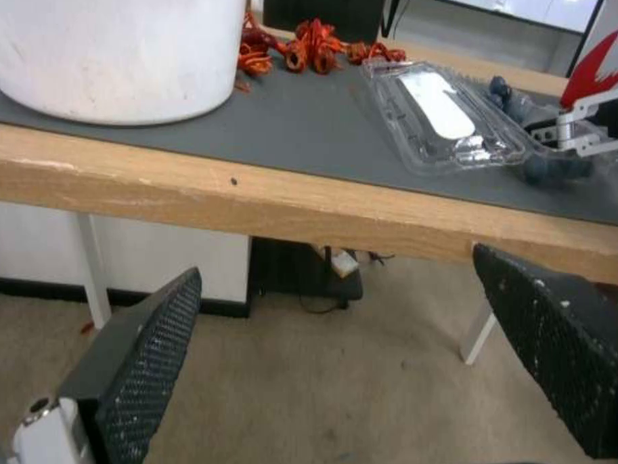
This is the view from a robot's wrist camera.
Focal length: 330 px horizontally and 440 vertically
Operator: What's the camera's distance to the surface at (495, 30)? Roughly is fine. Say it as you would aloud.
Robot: two thousand five hundred twenty-one millimetres
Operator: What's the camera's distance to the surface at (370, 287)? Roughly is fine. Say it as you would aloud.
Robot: one thousand three hundred seventy-eight millimetres
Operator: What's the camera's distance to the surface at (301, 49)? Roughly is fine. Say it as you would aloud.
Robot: four hundred seven millimetres
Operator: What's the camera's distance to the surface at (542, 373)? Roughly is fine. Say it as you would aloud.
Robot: eighty-two millimetres
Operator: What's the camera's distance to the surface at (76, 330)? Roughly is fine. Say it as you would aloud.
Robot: one thousand two millimetres
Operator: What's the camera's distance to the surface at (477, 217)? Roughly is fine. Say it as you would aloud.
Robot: two hundred twenty-six millimetres
